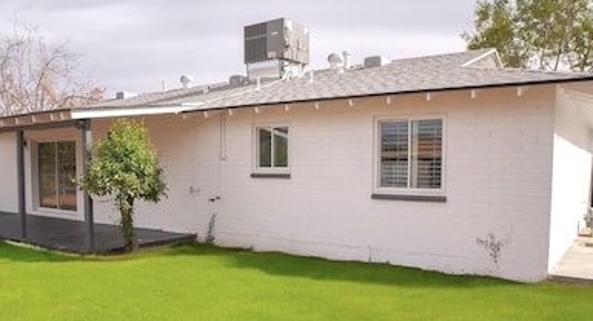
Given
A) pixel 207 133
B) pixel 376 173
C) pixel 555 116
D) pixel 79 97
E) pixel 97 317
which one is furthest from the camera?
pixel 79 97

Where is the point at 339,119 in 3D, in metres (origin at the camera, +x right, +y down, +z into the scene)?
(0.83, -0.78, 8.39)

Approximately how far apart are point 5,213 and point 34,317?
1215 cm

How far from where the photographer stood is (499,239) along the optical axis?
267 inches

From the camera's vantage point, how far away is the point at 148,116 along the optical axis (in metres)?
11.8

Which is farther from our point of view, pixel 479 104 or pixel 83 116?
pixel 83 116

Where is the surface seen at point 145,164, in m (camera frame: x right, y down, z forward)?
(-2.95, 0.06, 8.95)

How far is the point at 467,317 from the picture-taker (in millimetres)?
5140

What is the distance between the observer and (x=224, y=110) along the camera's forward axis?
9.90 meters

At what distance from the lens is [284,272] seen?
752 centimetres

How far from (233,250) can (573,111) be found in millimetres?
7404

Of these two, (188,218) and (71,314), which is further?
(188,218)

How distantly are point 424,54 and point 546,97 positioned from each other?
17.4 feet

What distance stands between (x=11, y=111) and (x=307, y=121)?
22014mm

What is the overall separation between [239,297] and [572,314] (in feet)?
13.4

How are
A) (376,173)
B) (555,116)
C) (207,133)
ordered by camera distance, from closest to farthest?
(555,116), (376,173), (207,133)

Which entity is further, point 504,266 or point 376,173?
point 376,173

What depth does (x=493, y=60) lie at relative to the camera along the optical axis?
1226cm

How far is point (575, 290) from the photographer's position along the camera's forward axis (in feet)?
19.8

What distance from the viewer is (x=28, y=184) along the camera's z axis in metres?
14.9

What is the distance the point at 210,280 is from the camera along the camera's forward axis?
7.04 meters

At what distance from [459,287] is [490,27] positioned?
54.1 ft

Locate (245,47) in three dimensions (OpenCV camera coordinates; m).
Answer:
(-1.52, -3.44, 13.49)
